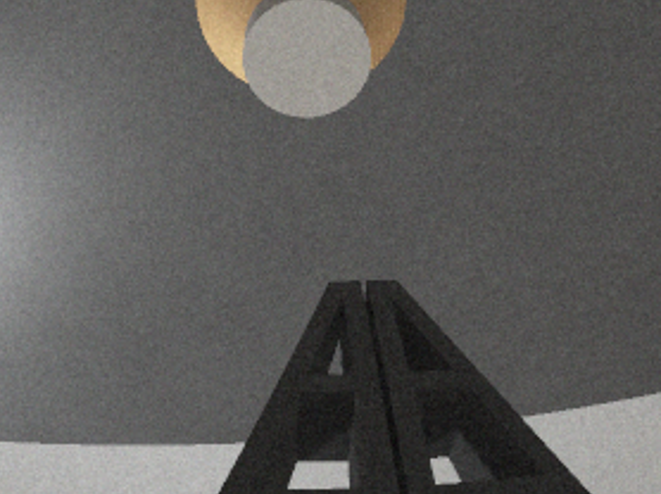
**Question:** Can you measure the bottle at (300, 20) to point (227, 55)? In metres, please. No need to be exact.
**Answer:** 0.05 m

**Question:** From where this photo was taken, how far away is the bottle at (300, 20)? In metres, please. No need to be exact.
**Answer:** 0.15 m

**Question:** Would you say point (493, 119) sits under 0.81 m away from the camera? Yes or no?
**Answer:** yes

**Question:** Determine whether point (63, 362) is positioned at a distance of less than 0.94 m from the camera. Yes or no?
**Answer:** yes

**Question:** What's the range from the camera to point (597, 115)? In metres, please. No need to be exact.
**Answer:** 0.35 m

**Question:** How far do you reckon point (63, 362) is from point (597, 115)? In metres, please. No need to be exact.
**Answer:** 0.35 m

